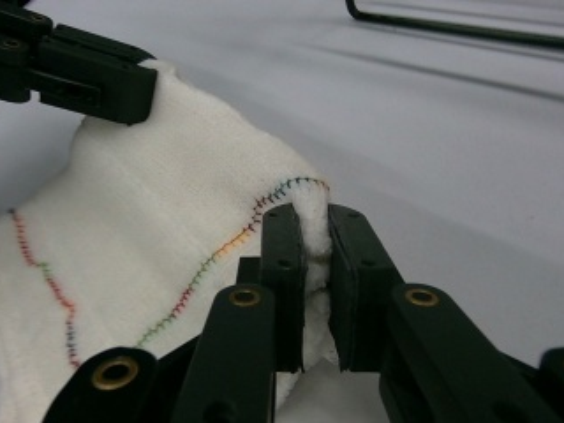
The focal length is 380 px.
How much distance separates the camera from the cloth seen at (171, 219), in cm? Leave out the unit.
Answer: 13.3
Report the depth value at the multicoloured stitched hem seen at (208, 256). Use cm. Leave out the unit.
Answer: 11.7
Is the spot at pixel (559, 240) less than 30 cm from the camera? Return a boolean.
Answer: True
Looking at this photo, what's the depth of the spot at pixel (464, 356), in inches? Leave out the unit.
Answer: 2.1
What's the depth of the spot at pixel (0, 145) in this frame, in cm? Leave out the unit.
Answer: 25.6
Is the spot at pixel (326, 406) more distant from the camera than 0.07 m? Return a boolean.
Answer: True
